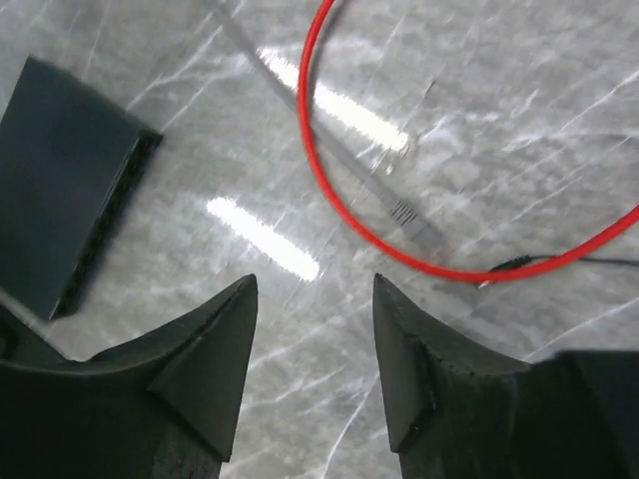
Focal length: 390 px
Does point x=117, y=408 appear closer to the camera than point x=227, y=26 in this picture?
yep
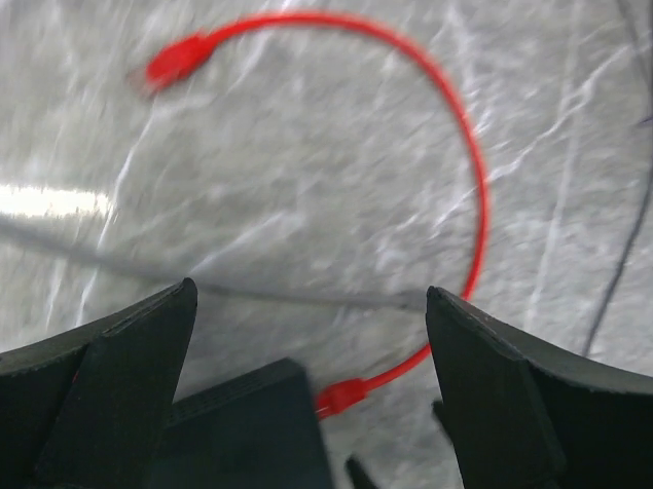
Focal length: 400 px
Does point x=514, y=313 appear closer to the camera than point x=411, y=121 in this picture?
nope
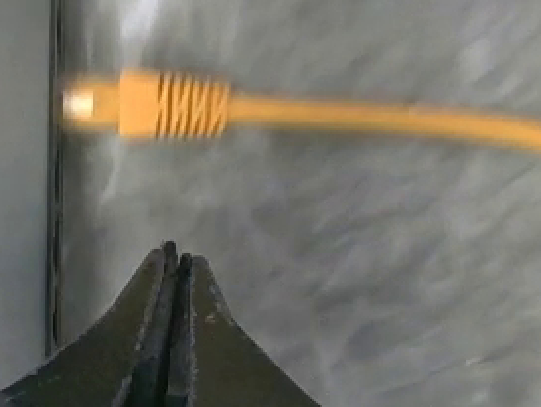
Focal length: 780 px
Does point x=506, y=307 appear closer to the camera than point x=186, y=83 in this picture?
nope
